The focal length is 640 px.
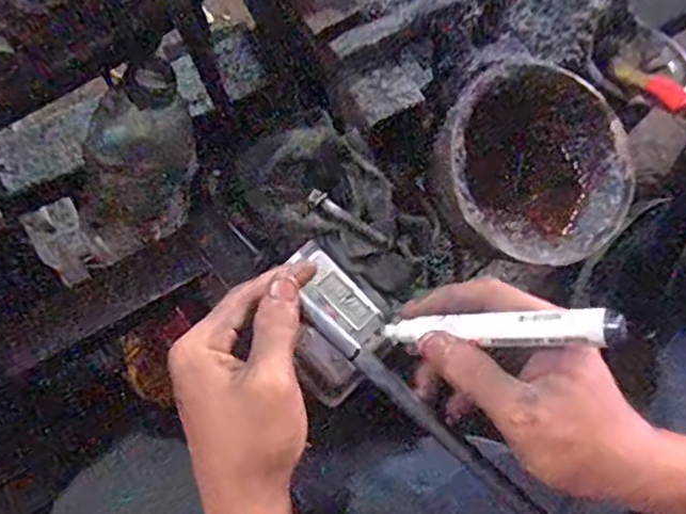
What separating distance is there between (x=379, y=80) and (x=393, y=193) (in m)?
0.071

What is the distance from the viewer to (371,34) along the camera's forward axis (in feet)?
1.269

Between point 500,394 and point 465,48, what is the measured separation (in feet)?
0.720

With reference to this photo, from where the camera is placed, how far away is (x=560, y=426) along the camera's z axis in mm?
290

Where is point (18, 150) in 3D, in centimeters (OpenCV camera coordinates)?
(-25.6, -8.4, 50.8)

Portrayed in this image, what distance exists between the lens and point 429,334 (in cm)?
31.9

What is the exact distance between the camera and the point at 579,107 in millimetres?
417

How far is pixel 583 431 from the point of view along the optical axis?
291 millimetres

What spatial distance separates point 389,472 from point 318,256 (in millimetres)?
144

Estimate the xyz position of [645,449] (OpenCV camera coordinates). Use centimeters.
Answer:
(14.3, 9.1, 29.8)

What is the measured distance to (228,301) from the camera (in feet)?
1.124

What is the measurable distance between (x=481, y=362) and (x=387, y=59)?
0.642 ft

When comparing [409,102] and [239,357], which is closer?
[239,357]

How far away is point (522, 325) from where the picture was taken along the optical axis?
0.991 ft

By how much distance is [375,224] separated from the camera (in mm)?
410

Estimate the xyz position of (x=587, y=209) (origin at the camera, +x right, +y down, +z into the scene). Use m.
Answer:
(0.162, -0.031, 0.418)

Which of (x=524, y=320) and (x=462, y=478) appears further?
(x=462, y=478)

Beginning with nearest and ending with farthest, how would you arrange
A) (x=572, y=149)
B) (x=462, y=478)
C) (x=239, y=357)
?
(x=239, y=357) → (x=462, y=478) → (x=572, y=149)

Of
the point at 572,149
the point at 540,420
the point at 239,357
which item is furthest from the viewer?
the point at 572,149

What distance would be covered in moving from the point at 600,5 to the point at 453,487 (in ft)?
1.047

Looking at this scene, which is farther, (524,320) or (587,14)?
(587,14)

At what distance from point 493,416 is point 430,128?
0.623ft

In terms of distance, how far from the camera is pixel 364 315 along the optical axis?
38.6 cm
